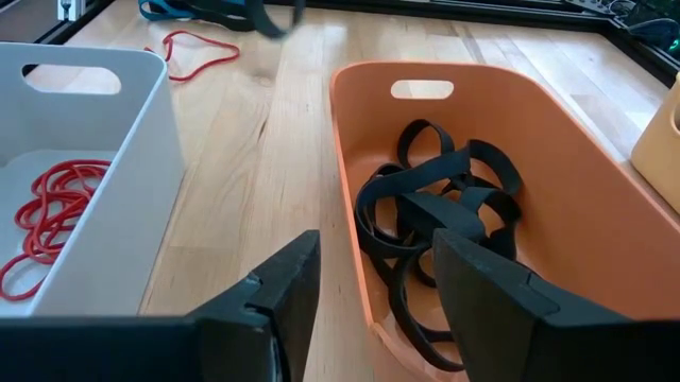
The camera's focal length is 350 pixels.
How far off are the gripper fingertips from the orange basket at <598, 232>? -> 15.1 cm
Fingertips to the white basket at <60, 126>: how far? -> 25.5 cm
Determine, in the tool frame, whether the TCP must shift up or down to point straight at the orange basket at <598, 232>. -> down
